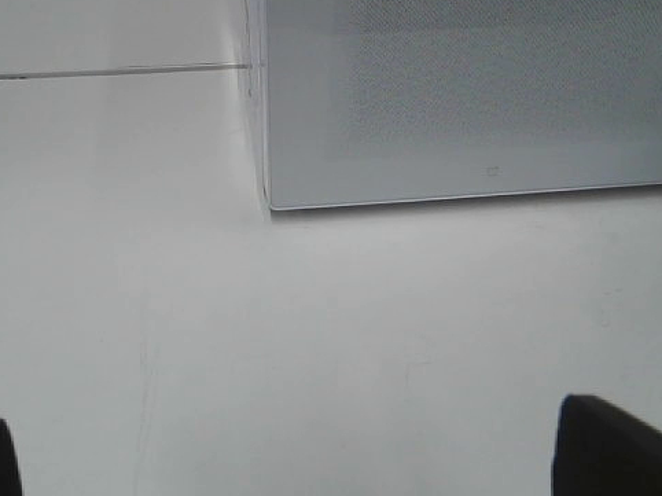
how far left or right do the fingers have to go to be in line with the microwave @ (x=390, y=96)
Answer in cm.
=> right 7.1
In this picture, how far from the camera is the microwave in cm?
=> 44.9
